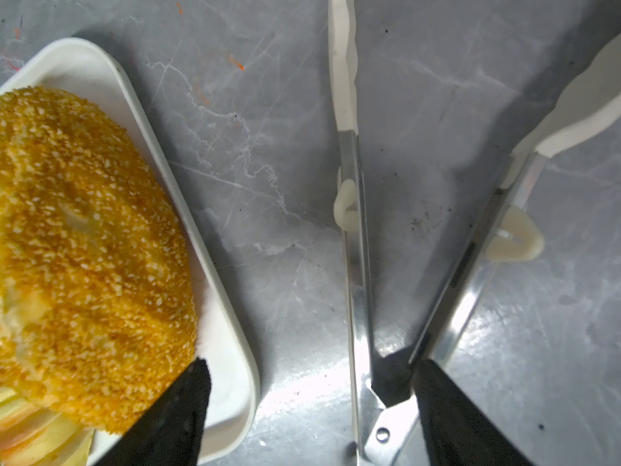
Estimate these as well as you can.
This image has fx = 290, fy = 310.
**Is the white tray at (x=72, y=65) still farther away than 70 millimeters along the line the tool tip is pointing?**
yep

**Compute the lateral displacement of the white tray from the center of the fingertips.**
left: 130 millimeters

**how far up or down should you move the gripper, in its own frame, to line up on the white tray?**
up: 84 millimeters

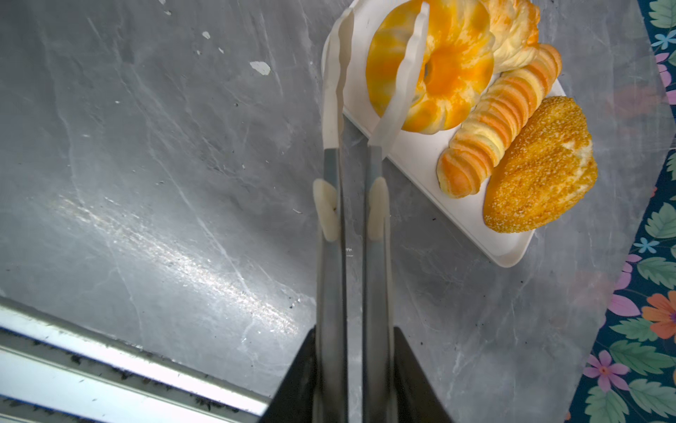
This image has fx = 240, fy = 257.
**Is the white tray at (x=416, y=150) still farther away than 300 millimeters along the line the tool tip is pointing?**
nope

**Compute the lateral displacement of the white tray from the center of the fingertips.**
right: 63 millimeters

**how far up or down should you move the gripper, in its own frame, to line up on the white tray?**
up: 27 millimeters

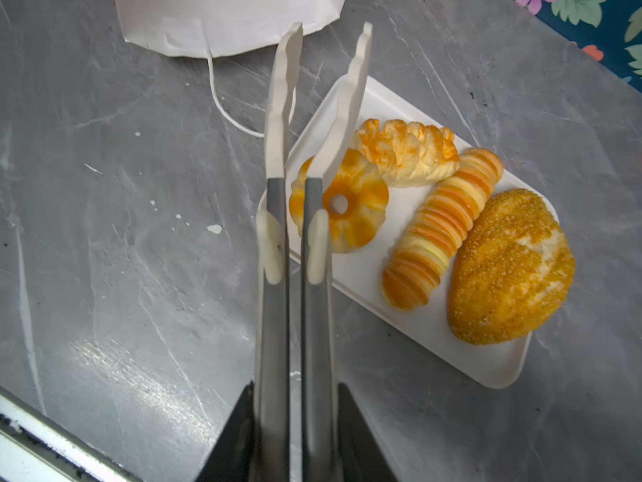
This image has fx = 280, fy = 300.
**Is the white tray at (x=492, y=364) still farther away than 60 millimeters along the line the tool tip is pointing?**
yep

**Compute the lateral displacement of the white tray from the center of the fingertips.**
right: 204 millimeters

